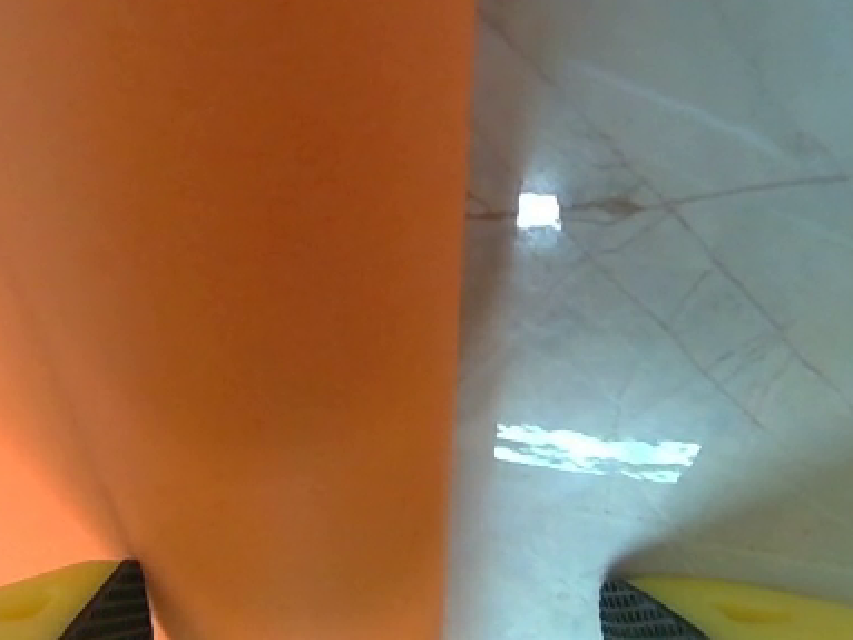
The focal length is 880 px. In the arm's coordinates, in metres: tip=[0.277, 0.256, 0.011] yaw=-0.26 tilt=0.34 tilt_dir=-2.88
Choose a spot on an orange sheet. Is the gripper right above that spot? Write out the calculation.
Orange sheet: pixel (70, 36)
Spot straight below the gripper: (392, 591)
Error right in the picture ≈ -0.025 m
Error up in the picture ≈ 0.059 m
Picture right, in the arm's axes = (cos(yaw), sin(yaw)) = (cos(-0.26), sin(-0.26)) = (0.966, -0.257)
Picture up, in the arm's axes = (-sin(yaw), cos(yaw)) = (0.257, 0.966)
Move = error right · picture right + error up · picture up = -0.025 · (0.966, -0.257) + 0.059 · (0.257, 0.966) = (-0.009, 0.063) m
Goal = tip + move = (0.277, 0.256) + (-0.009, 0.063) = (0.268, 0.319) m
Length of the move = √((-0.009)² + 0.063²) = 0.064 m
Lined up (within 0.02 m)? 0.064 ≥ 0.02, so no
